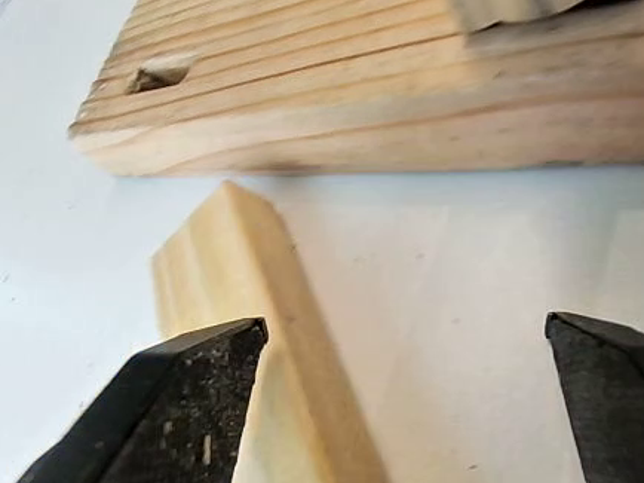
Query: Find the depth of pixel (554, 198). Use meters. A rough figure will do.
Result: Pixel (554, 198) sits 0.11 meters from the camera.
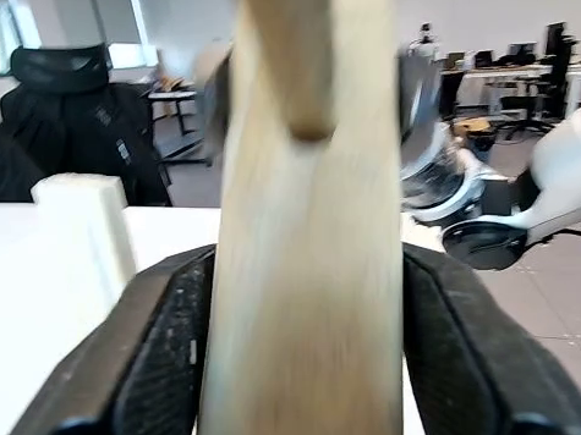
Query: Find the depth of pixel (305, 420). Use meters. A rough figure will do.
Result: Pixel (305, 420) sits 0.07 meters from the camera.
